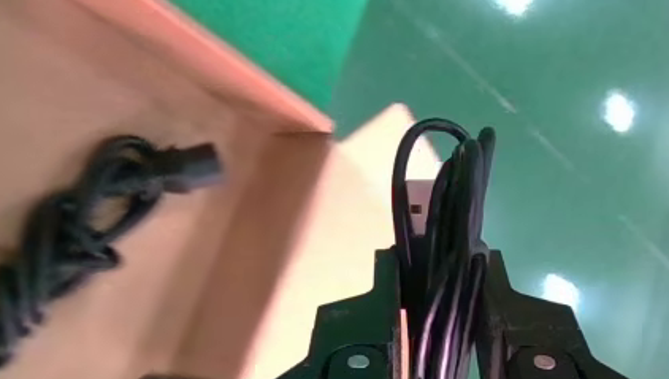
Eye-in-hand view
Say the depth of pixel (x=230, y=346). 39 cm
Say the depth of pixel (x=427, y=257). 15 cm
Say the depth of pixel (x=366, y=221). 52 cm
